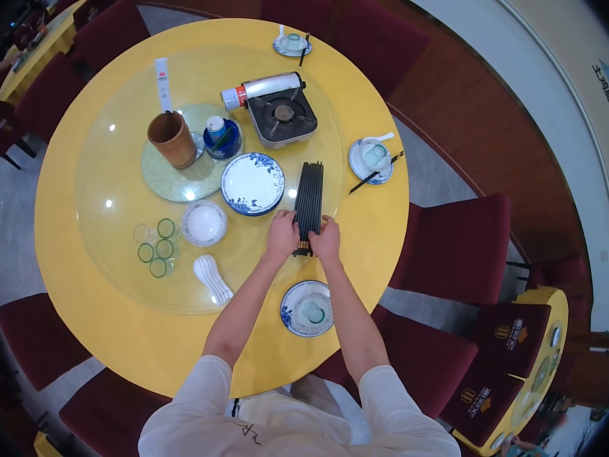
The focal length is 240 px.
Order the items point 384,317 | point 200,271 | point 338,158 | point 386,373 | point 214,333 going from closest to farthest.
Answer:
point 386,373, point 214,333, point 200,271, point 338,158, point 384,317

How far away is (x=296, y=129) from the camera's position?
59.5cm

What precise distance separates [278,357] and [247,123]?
70.3cm

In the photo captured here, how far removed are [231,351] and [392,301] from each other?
4.490 feet

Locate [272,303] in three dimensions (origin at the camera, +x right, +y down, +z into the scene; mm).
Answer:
(-87, 206, 623)

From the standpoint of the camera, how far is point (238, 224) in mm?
632

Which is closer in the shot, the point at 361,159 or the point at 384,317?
the point at 361,159

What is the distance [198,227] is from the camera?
52.8 centimetres

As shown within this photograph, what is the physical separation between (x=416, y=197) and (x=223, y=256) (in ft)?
4.689

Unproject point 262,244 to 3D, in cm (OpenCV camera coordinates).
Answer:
(-11.6, 4.5, 65.2)

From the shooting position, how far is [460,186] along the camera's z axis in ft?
5.626

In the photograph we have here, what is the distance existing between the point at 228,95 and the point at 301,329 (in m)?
0.683

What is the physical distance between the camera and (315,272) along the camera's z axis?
0.654 meters

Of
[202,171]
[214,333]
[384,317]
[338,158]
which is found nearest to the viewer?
[214,333]

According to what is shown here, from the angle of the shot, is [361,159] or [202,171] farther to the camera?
[361,159]

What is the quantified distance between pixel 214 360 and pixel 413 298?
1550 millimetres

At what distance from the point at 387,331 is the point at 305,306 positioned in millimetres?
511

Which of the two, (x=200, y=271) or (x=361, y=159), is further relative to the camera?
(x=361, y=159)

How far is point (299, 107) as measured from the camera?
616 millimetres

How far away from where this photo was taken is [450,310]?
156.8cm

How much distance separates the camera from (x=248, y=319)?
421mm

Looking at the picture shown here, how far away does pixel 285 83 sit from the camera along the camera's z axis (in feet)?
1.985

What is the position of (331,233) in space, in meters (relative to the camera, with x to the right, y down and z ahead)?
(0.065, 0.012, 0.568)
